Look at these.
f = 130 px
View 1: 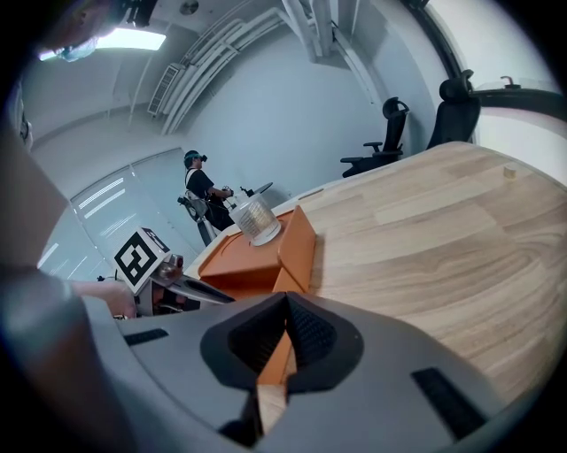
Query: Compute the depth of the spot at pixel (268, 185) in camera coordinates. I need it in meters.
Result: roughly 1.92 m
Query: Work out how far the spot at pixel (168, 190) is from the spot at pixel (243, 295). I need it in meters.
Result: roughly 2.59 m
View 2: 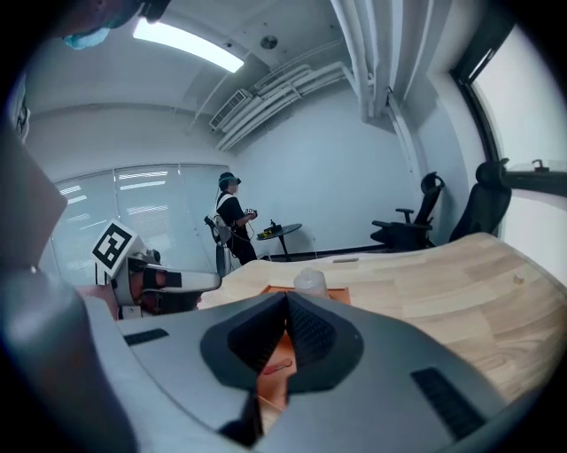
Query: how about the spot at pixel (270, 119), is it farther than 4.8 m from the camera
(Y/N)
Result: N
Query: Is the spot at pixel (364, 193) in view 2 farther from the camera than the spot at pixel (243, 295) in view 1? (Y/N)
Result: Y
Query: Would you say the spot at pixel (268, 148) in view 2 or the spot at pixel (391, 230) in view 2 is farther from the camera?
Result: the spot at pixel (268, 148) in view 2
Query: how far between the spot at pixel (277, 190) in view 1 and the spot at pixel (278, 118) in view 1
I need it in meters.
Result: roughly 1.16 m
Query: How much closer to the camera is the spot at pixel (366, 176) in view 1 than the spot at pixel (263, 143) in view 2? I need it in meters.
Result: 2.00 m
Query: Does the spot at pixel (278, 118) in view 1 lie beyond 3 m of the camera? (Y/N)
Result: N
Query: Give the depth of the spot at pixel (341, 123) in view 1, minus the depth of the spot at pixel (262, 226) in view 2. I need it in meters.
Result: -1.41 m
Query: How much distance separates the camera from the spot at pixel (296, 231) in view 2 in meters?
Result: roughly 2.52 m
